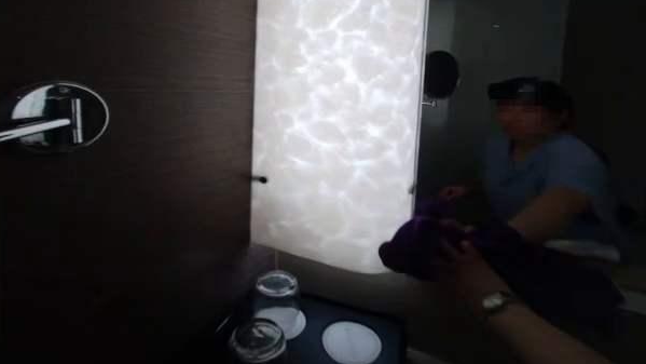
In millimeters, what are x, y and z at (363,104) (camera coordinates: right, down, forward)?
(59, -146, 478)

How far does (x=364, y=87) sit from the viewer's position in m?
0.47

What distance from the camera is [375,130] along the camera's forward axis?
0.49 metres

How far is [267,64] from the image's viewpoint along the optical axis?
1.713 feet

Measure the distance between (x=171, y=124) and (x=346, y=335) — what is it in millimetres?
498

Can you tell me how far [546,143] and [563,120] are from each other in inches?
3.87

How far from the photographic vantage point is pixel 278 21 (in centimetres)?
47.7

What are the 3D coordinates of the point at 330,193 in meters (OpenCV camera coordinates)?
(0.011, 0.020, 0.565)

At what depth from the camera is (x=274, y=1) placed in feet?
1.53

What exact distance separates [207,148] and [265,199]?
181 millimetres

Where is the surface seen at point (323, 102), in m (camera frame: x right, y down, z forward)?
(0.001, -0.159, 0.506)

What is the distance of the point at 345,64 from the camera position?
46.1 centimetres

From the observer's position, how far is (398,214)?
57.6 cm

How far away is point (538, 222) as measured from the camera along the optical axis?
0.75 m

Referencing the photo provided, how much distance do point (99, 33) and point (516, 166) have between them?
1.13 m

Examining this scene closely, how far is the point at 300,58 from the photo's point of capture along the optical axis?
0.49m

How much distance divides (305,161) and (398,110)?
0.18 metres
